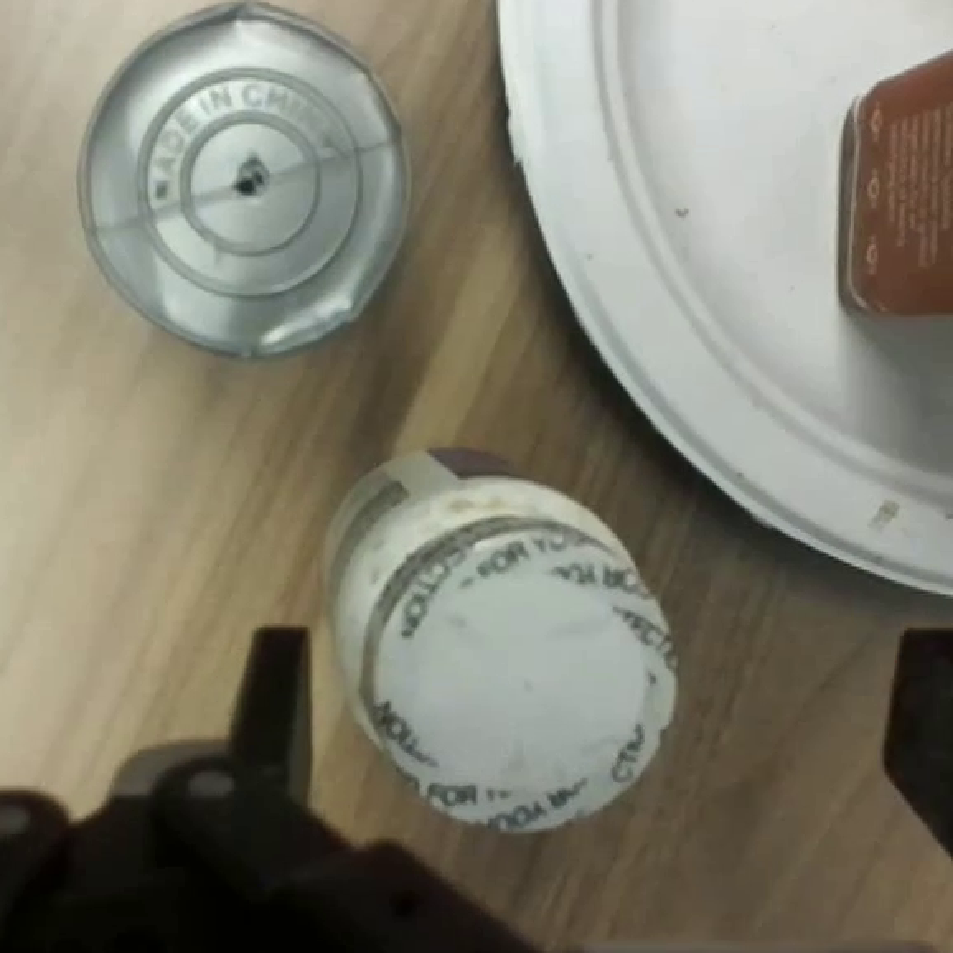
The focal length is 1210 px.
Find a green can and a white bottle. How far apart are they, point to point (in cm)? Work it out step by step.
Green can: at (246, 183), depth ≈ 16.0 cm
White bottle: at (516, 685), depth ≈ 15.2 cm
Difference across the image ≈ 7.4 cm
Depth difference = 16.0 − 15.2 = 0.8 cm
Total distance = √(difference across the image² + depth difference²) = √(7.4² + 0.8²) = 7.4 cm
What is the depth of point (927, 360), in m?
0.235
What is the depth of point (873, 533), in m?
0.220
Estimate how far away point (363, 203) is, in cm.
16.2
